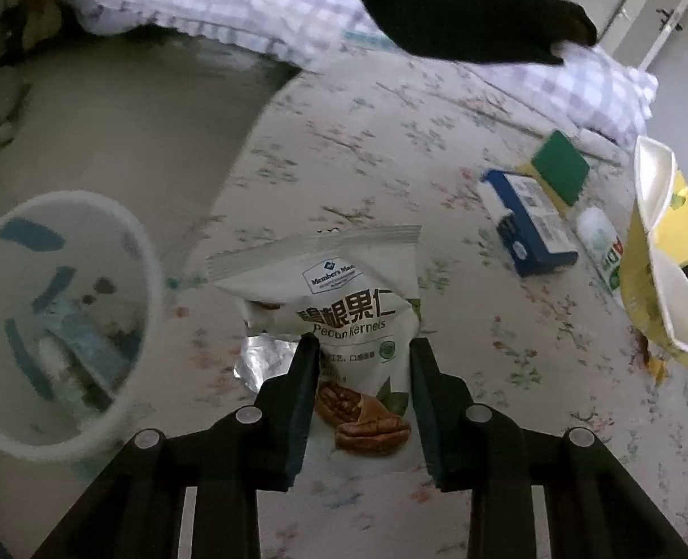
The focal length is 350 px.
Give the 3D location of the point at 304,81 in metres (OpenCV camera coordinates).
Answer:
(-0.040, -0.184, 0.286)

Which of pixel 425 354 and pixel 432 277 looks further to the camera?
pixel 432 277

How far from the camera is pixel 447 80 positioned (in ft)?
0.983

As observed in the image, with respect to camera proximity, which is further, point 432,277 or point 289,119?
point 289,119

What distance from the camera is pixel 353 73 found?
304 millimetres

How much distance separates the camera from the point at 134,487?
0.173ft

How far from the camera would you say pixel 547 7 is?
0.832 ft

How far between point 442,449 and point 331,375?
0.051 meters

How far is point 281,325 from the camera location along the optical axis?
0.396 feet

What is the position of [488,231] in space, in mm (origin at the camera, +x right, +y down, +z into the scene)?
(106, -35, 237)

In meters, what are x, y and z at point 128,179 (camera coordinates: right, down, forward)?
(-0.405, -0.178, 0.536)

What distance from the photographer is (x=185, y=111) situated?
0.656 m

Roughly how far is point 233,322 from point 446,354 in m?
0.112

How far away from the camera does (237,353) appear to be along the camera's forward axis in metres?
0.157

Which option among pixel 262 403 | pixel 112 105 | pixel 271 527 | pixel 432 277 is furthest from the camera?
pixel 112 105

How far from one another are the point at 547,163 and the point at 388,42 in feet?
0.797

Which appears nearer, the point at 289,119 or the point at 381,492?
the point at 381,492

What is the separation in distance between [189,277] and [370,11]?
36.8 cm

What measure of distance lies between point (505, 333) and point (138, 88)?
0.928 meters

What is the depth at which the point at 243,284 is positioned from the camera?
11.2 cm

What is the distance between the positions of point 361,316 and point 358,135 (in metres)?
0.195

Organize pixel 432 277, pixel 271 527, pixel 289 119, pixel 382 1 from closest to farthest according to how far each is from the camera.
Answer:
pixel 271 527 → pixel 432 277 → pixel 289 119 → pixel 382 1

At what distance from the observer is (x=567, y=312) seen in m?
0.217
